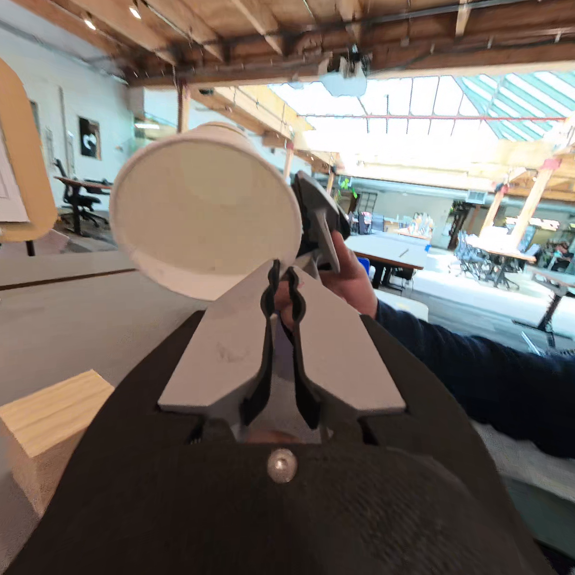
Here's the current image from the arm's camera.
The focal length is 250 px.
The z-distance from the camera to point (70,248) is 3114 millimeters.
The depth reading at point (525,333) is 2954 millimeters.
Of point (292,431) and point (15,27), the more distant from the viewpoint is point (15,27).
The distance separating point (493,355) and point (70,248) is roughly 4098 millimeters.
